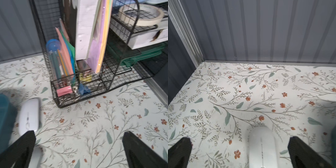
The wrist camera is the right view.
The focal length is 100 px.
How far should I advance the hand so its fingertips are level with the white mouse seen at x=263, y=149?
0.07 m ahead.

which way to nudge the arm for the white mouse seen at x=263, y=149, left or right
Right.

